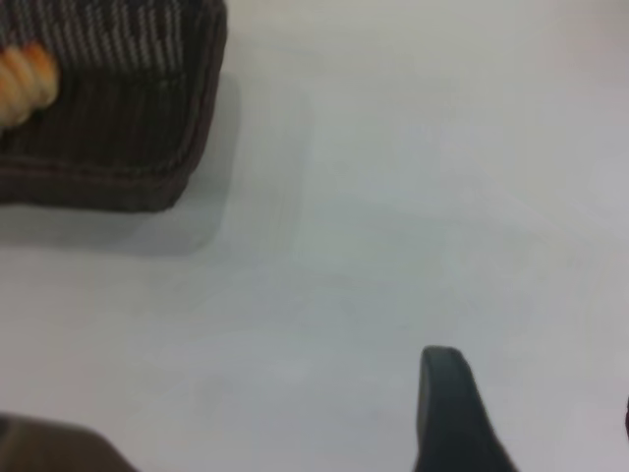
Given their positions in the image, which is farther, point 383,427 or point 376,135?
point 376,135

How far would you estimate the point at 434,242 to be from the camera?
49.6 centimetres

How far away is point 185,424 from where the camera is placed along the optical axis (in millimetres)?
418

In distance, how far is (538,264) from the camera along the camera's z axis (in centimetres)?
48.9

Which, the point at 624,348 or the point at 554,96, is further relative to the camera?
the point at 554,96

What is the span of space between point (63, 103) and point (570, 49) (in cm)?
49.6

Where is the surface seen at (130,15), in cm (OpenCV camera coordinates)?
(-14.8, -18.8, 50.1)

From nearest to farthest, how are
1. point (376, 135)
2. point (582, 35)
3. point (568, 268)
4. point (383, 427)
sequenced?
1. point (383, 427)
2. point (568, 268)
3. point (376, 135)
4. point (582, 35)

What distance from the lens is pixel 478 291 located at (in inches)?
18.72

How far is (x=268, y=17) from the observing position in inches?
24.55

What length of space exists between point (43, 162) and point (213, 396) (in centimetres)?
19.8

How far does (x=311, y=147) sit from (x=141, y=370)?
24.2 centimetres

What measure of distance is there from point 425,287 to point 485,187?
0.12 metres

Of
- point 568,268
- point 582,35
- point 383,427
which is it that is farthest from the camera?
point 582,35

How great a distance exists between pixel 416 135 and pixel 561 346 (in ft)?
0.73

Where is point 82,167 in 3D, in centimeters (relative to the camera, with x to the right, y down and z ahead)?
(-15.2, -4.9, 40.2)

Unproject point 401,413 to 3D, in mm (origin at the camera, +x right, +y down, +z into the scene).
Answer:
(65, 122, 426)

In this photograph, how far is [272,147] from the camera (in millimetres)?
541

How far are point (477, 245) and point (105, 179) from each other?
294 millimetres

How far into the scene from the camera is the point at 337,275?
0.48 meters

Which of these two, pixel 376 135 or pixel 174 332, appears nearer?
pixel 174 332

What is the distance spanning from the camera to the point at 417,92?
22.73 inches

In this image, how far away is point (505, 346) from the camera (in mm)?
454
